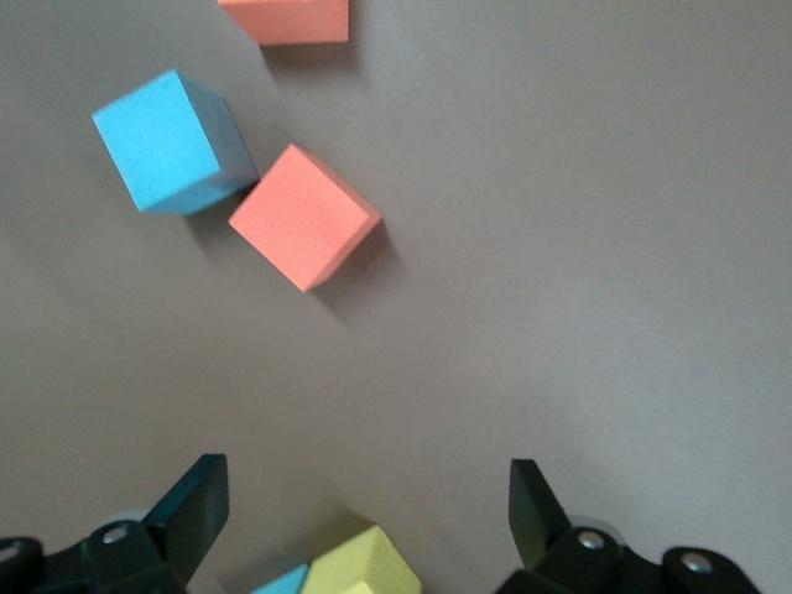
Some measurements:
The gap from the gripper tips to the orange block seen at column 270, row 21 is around 10.5 inches.
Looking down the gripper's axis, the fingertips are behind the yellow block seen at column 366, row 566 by 5.8 inches.
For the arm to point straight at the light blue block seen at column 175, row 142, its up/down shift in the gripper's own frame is 5.7 inches up.
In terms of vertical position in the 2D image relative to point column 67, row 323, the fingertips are further down.
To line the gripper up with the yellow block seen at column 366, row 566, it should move 0.5 inches to the left and 5.1 inches down.
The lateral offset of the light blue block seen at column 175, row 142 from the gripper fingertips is 4.7 inches to the left.
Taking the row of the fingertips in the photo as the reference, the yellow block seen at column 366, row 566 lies below it.
